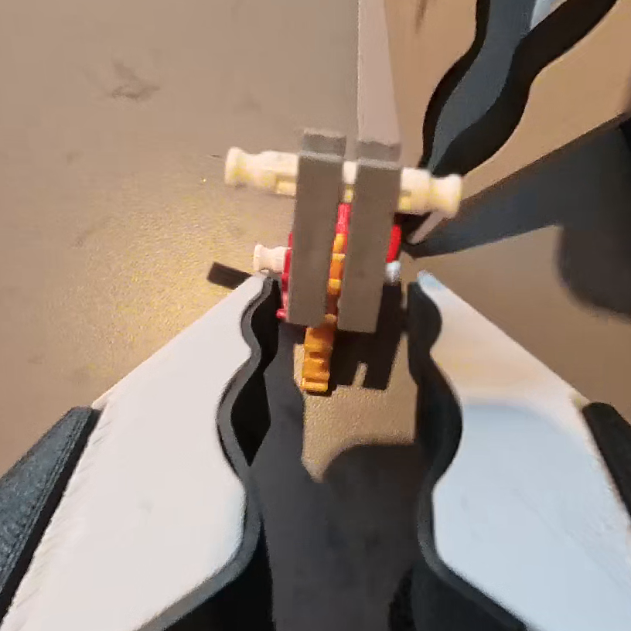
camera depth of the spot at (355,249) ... 4 inches
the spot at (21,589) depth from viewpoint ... 3 inches
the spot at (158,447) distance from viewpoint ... 3 inches
